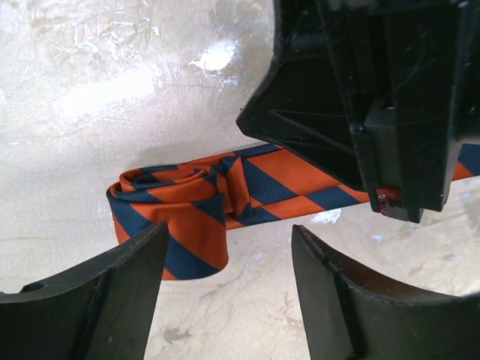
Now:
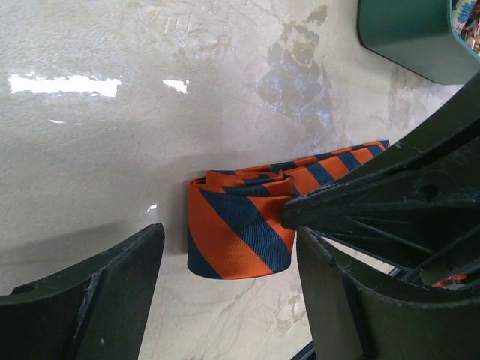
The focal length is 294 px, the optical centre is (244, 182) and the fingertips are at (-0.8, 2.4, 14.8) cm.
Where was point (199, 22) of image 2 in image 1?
[108, 20]
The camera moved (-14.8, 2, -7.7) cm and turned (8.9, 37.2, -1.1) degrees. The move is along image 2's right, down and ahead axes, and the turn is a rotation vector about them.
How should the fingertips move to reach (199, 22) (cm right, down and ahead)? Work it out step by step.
Match in image 1: (108, 20)
Lens distortion: small
Without the rotation = (108, 20) rotated by (-8.9, -37.2, 1.1) degrees = (-249, -36)
Disparity in x = -249 - 199 = -448 px
Pixels from centre = -249 - 244 = -493 px
Depth = (focal length * move right - pixels from centre * move ahead) / disparity = (294 * (-14.8) - (-493) * (-7.7)) / (-448) = (-4351.2 - 3796.1) / (-448) = -8147.3 / (-448) = 18.2 cm
Right of the camera = (x - centre x) * depth / focal length = (199 - 244) * 18.2 / 294 = -2.8 cm
Down from the camera = (y - centre y) * depth / focal length = (22 - 182) * 18.2 / 294 = -9.9 cm
From the fingertips = (right, down, depth) - fingertips = (-2.8, -9.9, 18.2) - (-0.8, 2.4, 14.8) = (-2.0, -12.3, 3.4) cm
If I closed now, would that point be between the fingertips? no
